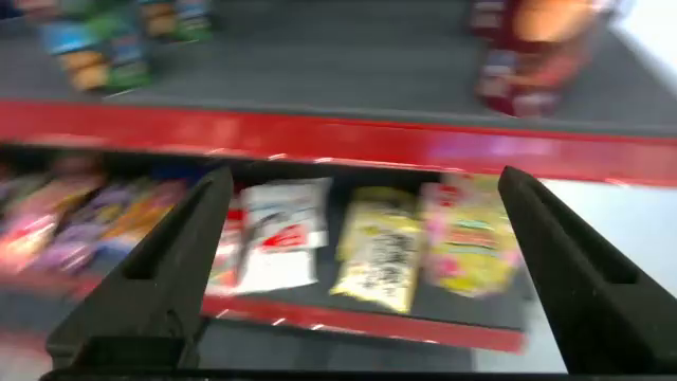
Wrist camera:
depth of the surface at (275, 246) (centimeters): 67
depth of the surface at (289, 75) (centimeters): 36
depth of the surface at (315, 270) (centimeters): 67
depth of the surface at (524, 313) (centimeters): 61
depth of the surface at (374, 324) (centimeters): 62
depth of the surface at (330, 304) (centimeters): 62
